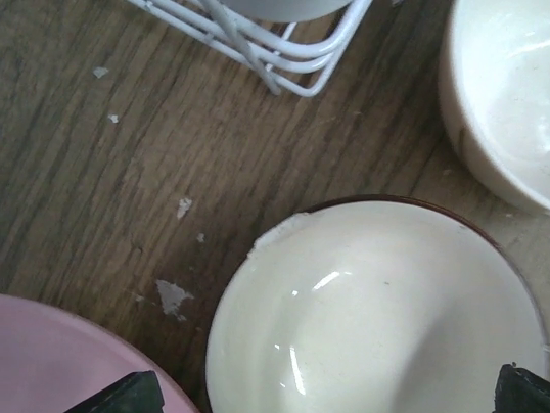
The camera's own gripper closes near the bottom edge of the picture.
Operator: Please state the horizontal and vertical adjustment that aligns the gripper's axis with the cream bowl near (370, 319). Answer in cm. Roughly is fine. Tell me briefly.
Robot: It's 2 centimeters to the right and 3 centimeters down.
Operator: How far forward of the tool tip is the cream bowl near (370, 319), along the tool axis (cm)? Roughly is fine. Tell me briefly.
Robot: 8 centimeters in the pointing direction.
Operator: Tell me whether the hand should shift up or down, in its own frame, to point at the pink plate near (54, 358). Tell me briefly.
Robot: It's down in the gripper's frame.
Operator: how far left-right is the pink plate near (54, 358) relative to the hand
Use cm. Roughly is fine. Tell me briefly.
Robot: 11 centimeters to the left, roughly.
